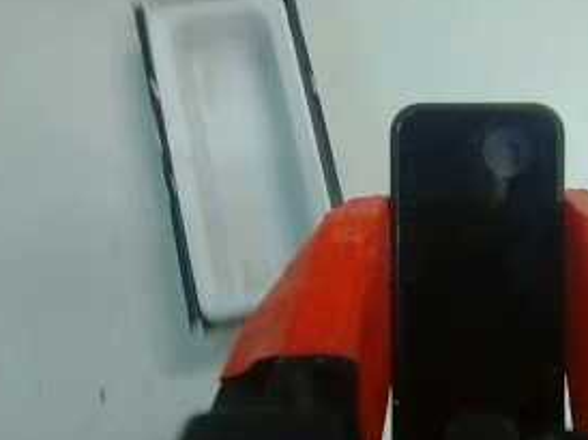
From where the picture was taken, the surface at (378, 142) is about 22.3 cm away.
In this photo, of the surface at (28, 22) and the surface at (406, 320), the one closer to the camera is the surface at (406, 320).
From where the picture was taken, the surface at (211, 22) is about 21.7 cm away.
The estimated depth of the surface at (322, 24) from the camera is 23.8 cm.
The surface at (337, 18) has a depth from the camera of 23.8 cm.
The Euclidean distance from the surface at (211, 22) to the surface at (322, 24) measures 4.2 cm.
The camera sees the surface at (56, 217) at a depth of 22.6 cm.
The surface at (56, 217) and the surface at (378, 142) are 10.3 cm apart.
